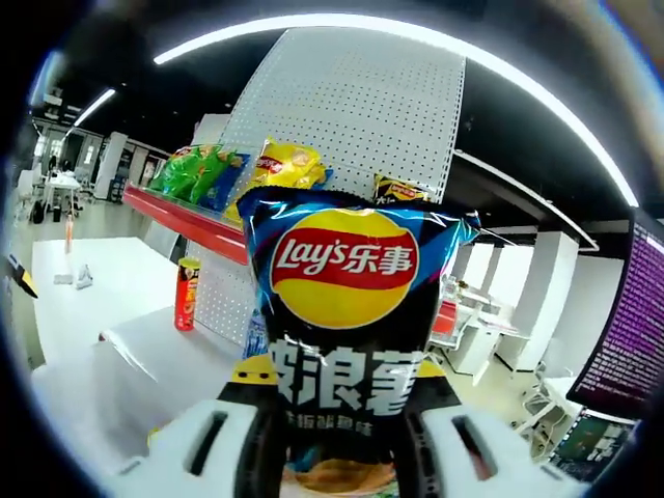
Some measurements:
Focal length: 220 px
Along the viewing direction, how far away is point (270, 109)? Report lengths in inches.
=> 21.8 inches
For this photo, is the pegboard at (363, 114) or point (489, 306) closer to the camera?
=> the pegboard at (363, 114)
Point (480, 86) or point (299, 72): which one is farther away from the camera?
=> point (480, 86)
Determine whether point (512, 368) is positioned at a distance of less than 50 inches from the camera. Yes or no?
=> no
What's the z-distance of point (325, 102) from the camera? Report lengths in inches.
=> 20.9 inches
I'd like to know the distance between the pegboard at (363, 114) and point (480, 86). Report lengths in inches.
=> 75.8 inches
